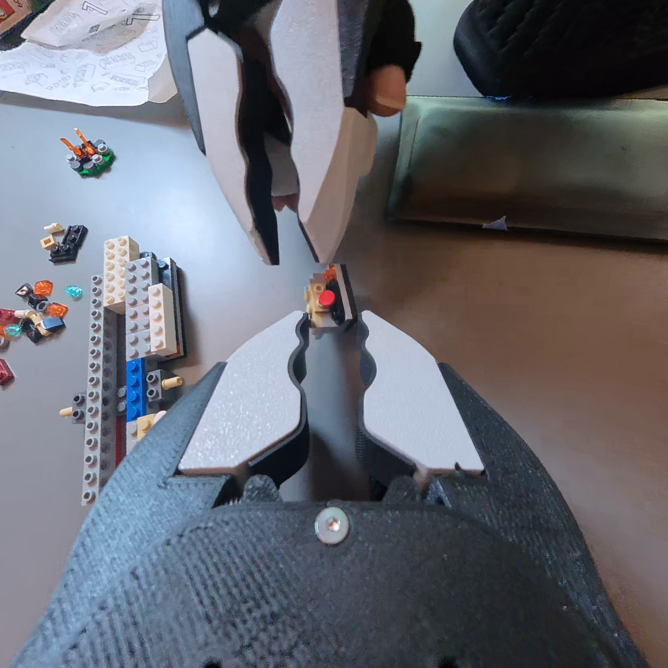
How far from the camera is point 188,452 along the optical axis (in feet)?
0.216

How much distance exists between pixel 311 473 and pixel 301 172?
0.447ft

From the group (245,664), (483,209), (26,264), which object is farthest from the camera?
(26,264)

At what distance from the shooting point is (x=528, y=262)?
16.7 centimetres

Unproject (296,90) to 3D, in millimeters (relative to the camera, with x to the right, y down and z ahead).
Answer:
(-13, -87, 101)

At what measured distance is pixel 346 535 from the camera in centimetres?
4.9

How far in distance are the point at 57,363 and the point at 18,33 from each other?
0.404m

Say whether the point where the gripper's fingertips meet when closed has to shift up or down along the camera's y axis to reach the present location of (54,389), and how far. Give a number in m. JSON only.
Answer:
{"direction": "down", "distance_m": 0.042}

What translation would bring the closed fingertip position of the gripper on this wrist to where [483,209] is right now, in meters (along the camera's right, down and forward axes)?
(0.090, -0.066, 0.024)

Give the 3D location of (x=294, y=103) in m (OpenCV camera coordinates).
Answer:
(-0.014, -0.084, 0.102)

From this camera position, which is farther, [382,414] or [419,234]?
[419,234]

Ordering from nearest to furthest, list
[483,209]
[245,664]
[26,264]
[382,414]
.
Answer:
[245,664], [382,414], [483,209], [26,264]

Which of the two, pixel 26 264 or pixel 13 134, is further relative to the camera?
pixel 13 134

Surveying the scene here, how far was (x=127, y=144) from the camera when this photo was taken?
9.09 inches

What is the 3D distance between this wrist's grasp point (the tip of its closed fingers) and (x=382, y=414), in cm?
7.6

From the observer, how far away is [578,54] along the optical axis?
0.626ft

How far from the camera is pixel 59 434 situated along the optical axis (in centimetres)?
15.7

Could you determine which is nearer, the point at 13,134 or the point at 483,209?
the point at 483,209

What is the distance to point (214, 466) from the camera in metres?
0.063

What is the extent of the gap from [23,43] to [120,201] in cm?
23.3

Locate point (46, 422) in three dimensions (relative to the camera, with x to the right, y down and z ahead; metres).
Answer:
(-0.164, 0.050, 0.160)

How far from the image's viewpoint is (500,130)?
181 millimetres

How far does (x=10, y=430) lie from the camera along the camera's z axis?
0.524ft

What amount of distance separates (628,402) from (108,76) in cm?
44.3

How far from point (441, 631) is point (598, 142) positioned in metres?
0.254

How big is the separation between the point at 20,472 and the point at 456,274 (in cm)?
26.9

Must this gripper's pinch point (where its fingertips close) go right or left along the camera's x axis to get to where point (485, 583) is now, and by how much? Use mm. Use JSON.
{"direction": "right", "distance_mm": 24}
